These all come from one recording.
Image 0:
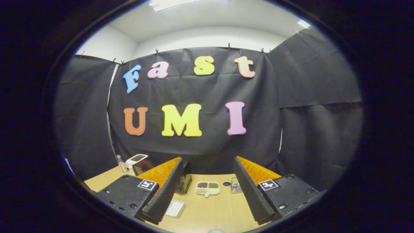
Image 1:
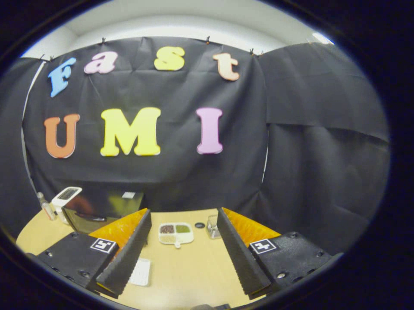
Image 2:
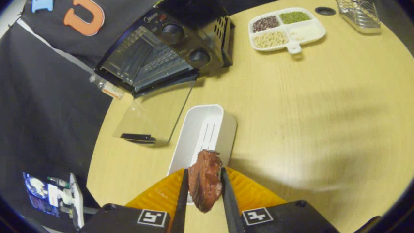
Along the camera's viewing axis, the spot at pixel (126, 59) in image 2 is 43.6 centimetres out.
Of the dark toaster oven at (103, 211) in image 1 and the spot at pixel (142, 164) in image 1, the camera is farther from the spot at pixel (142, 164) in image 1.
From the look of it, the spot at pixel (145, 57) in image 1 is 60.3 centimetres from the camera.
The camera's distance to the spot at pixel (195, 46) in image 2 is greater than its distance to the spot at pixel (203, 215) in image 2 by 5.6 centimetres.
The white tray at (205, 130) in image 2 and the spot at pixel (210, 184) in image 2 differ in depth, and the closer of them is the spot at pixel (210, 184) in image 2.
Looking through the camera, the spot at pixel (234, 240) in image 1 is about 8.7 centimetres away.
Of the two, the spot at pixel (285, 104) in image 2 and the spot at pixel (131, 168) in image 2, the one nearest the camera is the spot at pixel (285, 104) in image 2.
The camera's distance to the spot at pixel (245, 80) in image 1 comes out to 79.9 centimetres.
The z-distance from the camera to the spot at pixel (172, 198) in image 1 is 79.1 centimetres.
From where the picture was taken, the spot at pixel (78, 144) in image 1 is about 55.2 centimetres away.
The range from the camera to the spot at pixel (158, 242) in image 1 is 46.2 centimetres.
